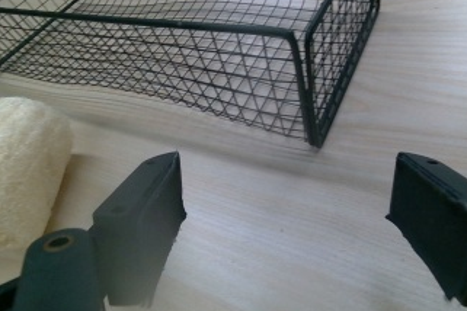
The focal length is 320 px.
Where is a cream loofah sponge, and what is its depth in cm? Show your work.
Location: (10, 141)
Edges: (11, 98), (11, 246)
Apparent size = 246 - 98 = 148 px
Physical size ≈ 8.7 cm
Depth = focal length · physical size / apparent size = 320 · 8.7 / 148 = 18.8 cm
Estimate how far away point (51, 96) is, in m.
0.286
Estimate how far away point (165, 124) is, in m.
0.227
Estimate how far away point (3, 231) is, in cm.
16.2
